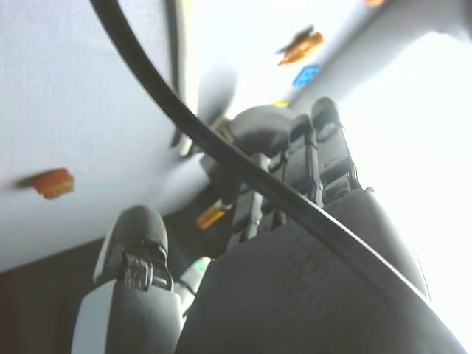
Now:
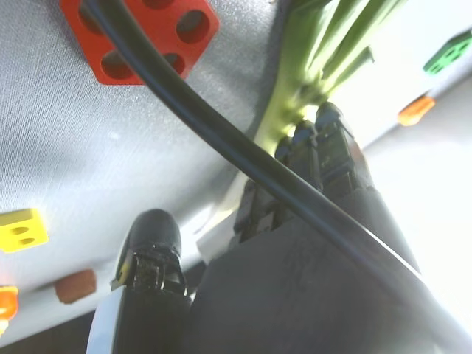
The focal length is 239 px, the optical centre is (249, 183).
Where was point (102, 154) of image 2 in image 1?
out of view
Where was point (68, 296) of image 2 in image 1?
[47, 190]
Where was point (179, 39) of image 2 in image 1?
out of view
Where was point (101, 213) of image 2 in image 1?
[38, 79]
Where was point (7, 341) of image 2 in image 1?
[21, 261]
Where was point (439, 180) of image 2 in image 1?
[416, 75]
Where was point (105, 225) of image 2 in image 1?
[51, 100]
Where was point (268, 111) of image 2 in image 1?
out of view
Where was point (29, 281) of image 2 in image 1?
[3, 169]
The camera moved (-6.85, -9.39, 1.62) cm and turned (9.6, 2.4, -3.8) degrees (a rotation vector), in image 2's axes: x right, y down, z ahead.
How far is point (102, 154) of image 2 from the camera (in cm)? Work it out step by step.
Same point in image 1: out of view, so can't triangulate
Depth by eye: about 13.6 cm
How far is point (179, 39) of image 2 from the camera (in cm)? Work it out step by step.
Same point in image 1: out of view, so can't triangulate
Depth by eye: about 8.7 cm
